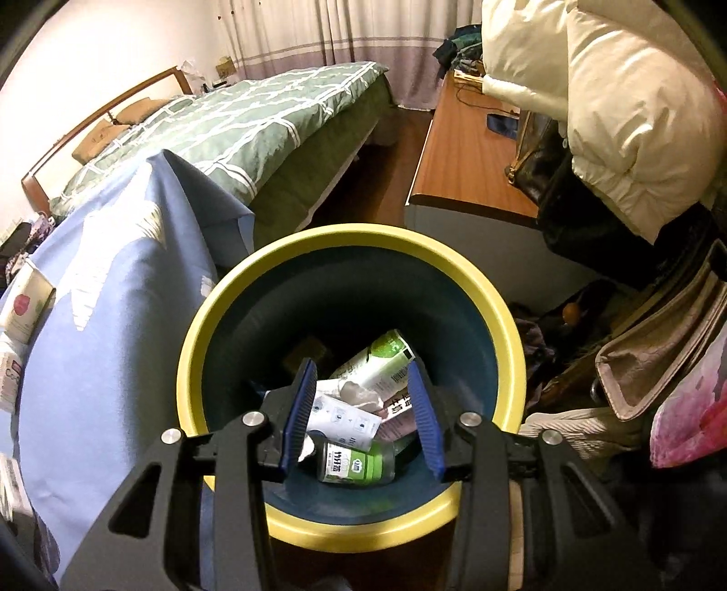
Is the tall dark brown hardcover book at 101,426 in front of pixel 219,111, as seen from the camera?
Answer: I can't spot any tall dark brown hardcover book.
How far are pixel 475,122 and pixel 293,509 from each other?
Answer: About 923 mm.
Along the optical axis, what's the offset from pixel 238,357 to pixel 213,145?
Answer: About 501 mm.
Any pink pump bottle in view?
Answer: No.
